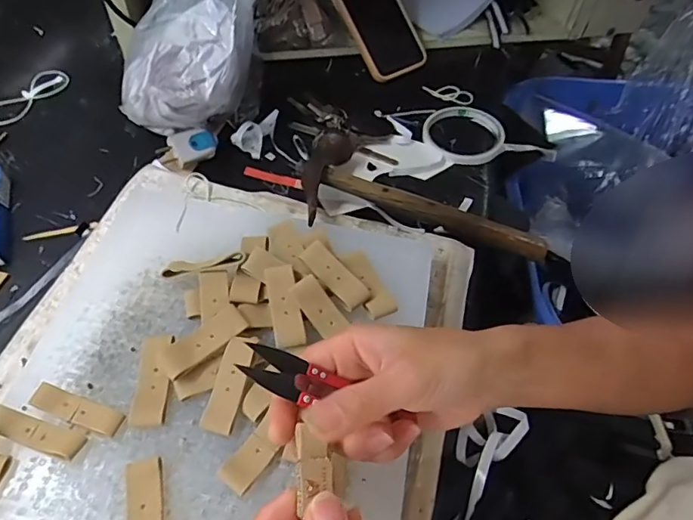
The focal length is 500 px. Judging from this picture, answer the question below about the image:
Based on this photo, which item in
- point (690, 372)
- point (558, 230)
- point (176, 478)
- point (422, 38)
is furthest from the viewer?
point (558, 230)

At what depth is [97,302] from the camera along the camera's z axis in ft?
1.187

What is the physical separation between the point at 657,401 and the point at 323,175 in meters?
0.311

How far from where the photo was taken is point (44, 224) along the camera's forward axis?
0.460 meters

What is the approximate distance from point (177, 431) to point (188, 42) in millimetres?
338

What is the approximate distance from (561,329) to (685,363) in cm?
9.4

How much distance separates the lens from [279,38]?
0.579 metres

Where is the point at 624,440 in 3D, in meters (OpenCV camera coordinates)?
(0.233, 0.151, 0.424)

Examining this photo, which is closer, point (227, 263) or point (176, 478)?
point (176, 478)

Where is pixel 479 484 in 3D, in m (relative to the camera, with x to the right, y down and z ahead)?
(0.104, 0.176, 0.394)

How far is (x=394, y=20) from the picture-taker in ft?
2.181

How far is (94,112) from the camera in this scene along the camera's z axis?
56.0cm

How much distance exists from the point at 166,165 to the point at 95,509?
32.2cm

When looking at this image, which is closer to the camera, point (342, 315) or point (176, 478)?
point (176, 478)

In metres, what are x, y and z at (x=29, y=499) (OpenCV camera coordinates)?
(-0.182, 0.137, 0.287)

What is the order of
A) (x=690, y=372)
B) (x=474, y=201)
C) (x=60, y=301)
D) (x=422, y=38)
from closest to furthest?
(x=690, y=372) < (x=60, y=301) < (x=474, y=201) < (x=422, y=38)

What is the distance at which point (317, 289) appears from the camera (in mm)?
355

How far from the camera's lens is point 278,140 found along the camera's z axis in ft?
1.760

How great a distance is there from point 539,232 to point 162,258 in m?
0.531

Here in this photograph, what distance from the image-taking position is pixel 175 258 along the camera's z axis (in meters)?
0.392

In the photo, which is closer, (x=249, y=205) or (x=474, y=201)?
(x=249, y=205)

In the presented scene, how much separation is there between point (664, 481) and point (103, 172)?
54.4cm

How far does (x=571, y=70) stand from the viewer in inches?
69.09
